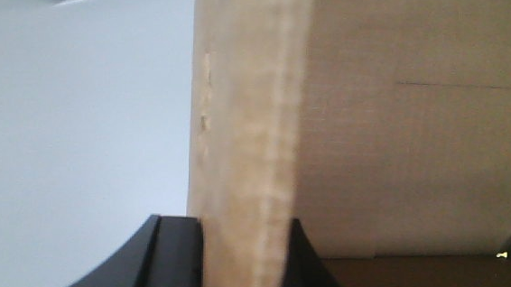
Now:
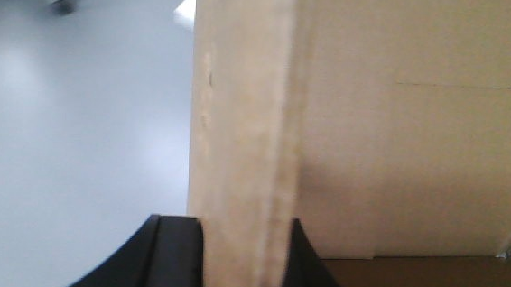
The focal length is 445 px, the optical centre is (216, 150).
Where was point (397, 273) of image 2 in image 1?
[393, 270]
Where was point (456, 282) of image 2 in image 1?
[451, 278]
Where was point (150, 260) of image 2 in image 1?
on the gripper
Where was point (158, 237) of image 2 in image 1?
on the gripper
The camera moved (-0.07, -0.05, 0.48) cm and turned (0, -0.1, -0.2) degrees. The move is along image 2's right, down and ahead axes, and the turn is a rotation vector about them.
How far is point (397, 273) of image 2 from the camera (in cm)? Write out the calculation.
Match in image 1: (393, 270)
Lens distortion: small
Corrected for the turn = (393, 270) rotated by (0, 0.1, 0.2) degrees = (393, 271)
Parallax in x = 393 - 397 = -4 px, too small to triangulate
Estimated depth ≈ 32.7 cm
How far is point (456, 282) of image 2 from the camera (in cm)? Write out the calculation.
Match in image 1: (451, 278)
Lens distortion: small
Corrected for the turn = (451, 278) rotated by (0, 0.1, 0.2) degrees = (452, 279)
Parallax in x = 452 - 456 = -4 px, too small to triangulate
Estimated depth ≈ 32.0 cm
